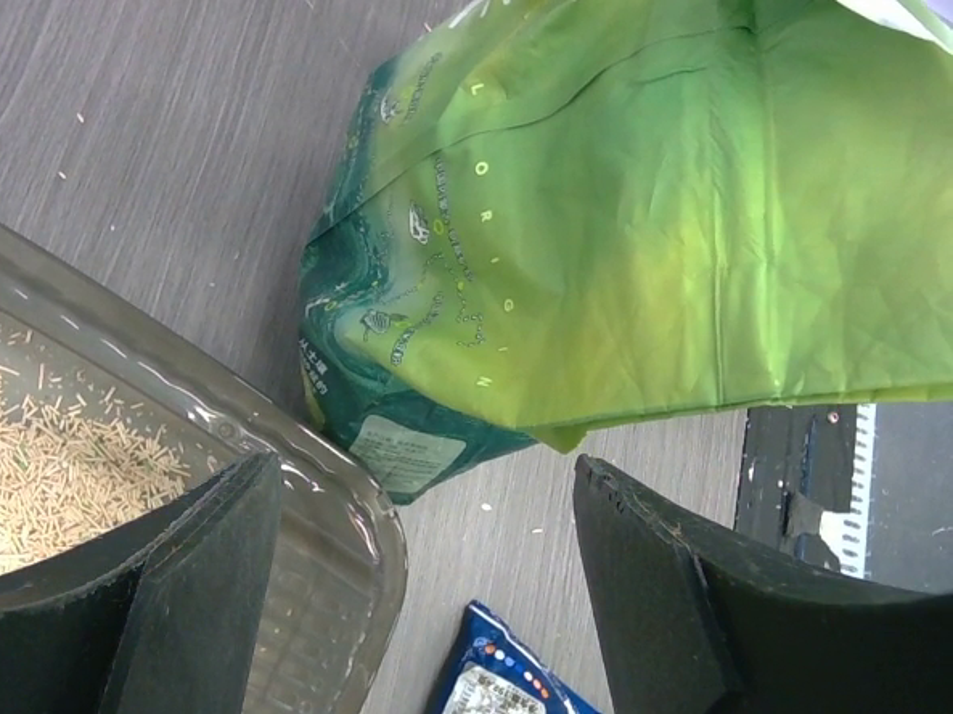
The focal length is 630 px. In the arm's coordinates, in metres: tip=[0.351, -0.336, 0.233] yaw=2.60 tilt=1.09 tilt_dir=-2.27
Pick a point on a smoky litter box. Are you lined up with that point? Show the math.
Smoky litter box: pixel (76, 417)
Where the gripper would land if lowered vertically: (333, 487)
Gap right in the picture: about -0.118 m
Gap up in the picture: about 0.034 m
Picture right, in the arm's axes = (cos(yaw), sin(yaw)) = (cos(2.60), sin(2.60)) = (-0.857, 0.516)
Picture up, in the arm's axes = (-sin(yaw), cos(yaw)) = (-0.516, -0.857)
Move = gap right * picture right + gap up * picture up = -0.118 * (-0.857, 0.516) + 0.034 * (-0.516, -0.857) = (0.084, -0.090) m
New position = tip + move = (0.351, -0.336) + (0.084, -0.090) = (0.435, -0.426) m
Distance to move = sqrt(0.084^2 + (-0.090)^2) = 0.123 m
Lined up (within 0.02 m)? 0.123 >= 0.02, so no
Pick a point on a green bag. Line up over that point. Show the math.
Green bag: pixel (622, 209)
Where the gripper would land if lowered vertically: (333, 487)
Gap right in the picture: about 0.042 m
Gap up in the picture: about 0.060 m
Picture right, in the arm's axes = (cos(yaw), sin(yaw)) = (cos(2.60), sin(2.60)) = (-0.857, 0.516)
Picture up, in the arm's axes = (-sin(yaw), cos(yaw)) = (-0.516, -0.857)
Move = gap right * picture right + gap up * picture up = 0.042 * (-0.857, 0.516) + 0.060 * (-0.516, -0.857) = (-0.067, -0.030) m
New position = tip + move = (0.351, -0.336) + (-0.067, -0.030) = (0.284, -0.366) m
Distance to move = sqrt((-0.067)^2 + (-0.030)^2) = 0.073 m
Lined up before moving (within 0.02 m)? 0.073 >= 0.02, so no
